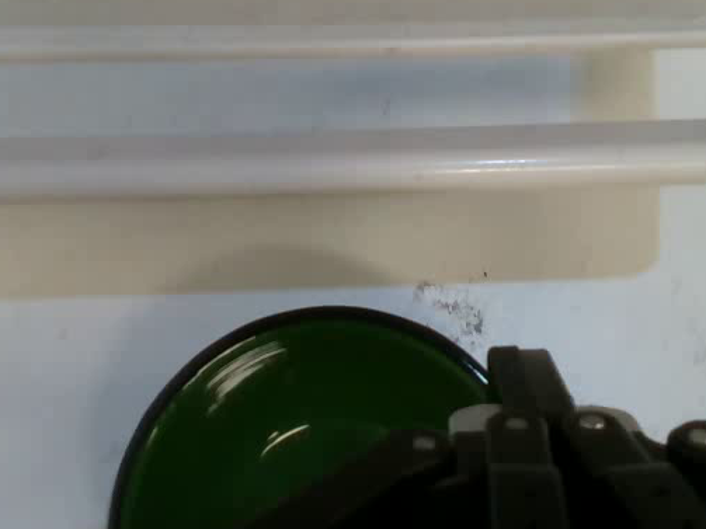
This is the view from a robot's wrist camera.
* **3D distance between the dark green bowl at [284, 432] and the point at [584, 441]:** 23.9 centimetres.
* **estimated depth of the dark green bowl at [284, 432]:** 35.8 centimetres.
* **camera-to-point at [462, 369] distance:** 33.5 centimetres.
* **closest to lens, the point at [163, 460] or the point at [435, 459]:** The point at [435, 459].
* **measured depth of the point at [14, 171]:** 27.5 centimetres.
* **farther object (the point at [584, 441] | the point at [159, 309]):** The point at [159, 309].
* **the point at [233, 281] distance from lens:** 39.0 centimetres.
